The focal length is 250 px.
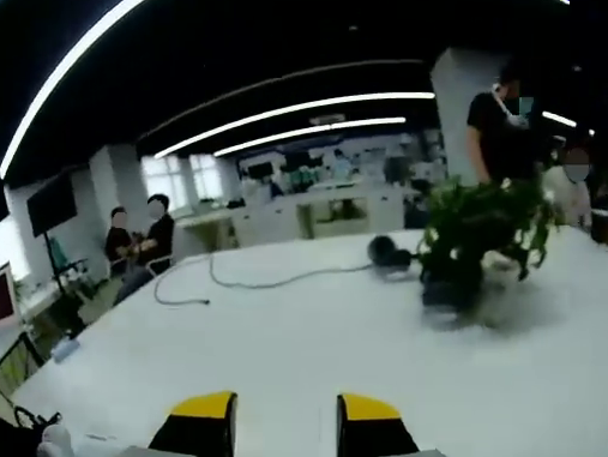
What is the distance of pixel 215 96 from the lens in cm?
341.1

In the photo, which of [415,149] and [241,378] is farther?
[415,149]

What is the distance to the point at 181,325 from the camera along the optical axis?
586 mm

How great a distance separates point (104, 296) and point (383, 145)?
440.3 cm

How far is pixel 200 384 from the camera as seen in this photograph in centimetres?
36.7

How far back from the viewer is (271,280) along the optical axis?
79.7 centimetres

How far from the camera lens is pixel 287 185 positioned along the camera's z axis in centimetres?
392.5

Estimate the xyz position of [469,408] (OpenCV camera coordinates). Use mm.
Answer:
(244, 235, 233)

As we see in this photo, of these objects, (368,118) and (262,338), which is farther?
(368,118)

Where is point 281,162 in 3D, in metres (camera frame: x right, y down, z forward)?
(-0.383, -1.176, 4.384)

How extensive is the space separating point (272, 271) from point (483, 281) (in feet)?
2.18

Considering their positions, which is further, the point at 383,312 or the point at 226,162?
the point at 226,162

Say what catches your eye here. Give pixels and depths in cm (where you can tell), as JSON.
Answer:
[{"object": "cable", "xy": [258, 287]}, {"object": "potted plant", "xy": [475, 245], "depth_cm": 44.4}]

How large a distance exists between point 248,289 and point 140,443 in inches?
21.88

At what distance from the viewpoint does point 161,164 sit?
169.11 inches

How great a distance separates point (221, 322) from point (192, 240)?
8.832ft

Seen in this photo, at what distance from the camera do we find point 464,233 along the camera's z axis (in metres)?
0.45

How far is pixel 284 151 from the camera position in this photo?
440.9 cm
